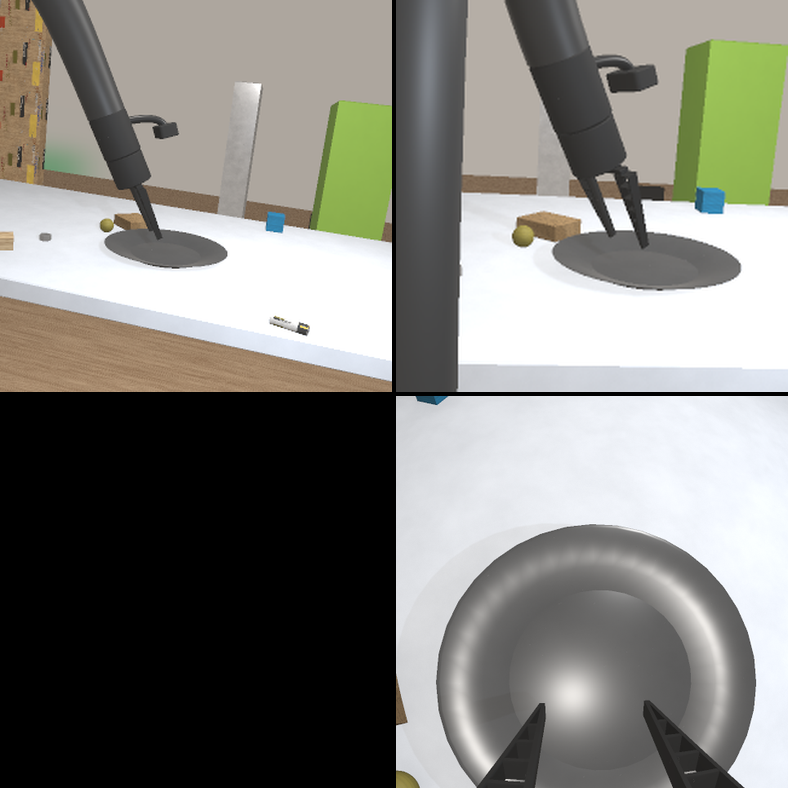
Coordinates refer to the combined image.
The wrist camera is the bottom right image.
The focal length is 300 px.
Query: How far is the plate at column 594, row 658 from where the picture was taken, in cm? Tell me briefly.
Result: Roughly 21.0cm from the viewpoint.
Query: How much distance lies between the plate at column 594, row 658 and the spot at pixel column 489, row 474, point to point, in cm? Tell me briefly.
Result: About 19.8cm.
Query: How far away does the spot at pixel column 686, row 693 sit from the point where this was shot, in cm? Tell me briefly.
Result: About 20.6cm from the camera.
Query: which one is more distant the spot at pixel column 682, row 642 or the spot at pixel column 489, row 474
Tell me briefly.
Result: Farther: the spot at pixel column 489, row 474
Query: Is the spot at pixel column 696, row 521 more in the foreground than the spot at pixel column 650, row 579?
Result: No
